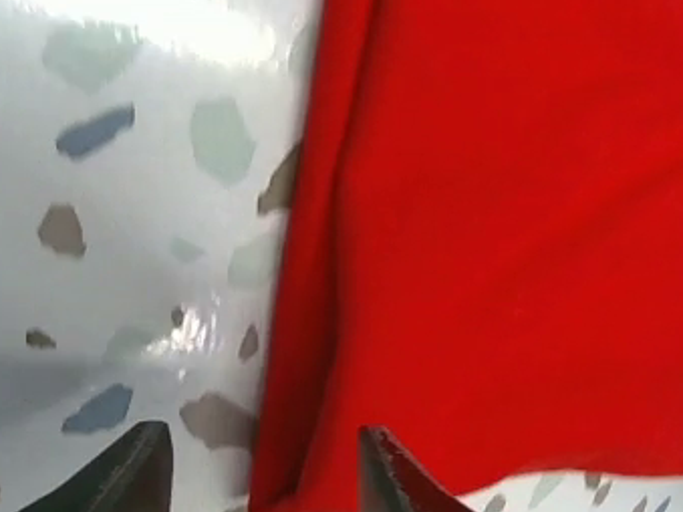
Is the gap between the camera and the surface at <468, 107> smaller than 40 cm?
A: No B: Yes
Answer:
B: Yes
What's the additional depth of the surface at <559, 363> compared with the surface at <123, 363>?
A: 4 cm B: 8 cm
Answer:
B: 8 cm
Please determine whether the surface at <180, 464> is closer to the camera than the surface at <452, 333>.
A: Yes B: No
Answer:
A: Yes
